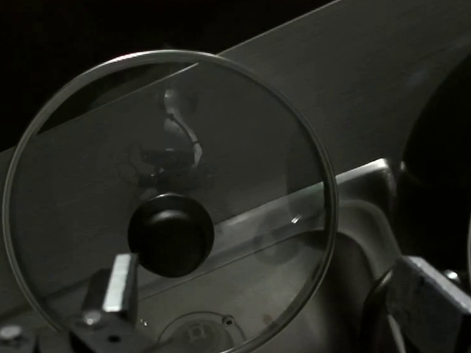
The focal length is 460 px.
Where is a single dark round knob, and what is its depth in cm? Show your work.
Pixel: (171, 237)
Edges: (128, 235), (214, 235)
Apparent size = 214 − 128 = 86 px
Physical size ≈ 5.5 cm
Distance = focal length × physical size / apparent size = 460 × 5.5 / 86 = 29.4 cm
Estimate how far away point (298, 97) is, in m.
0.337
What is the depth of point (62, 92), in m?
0.331
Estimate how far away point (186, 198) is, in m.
0.304
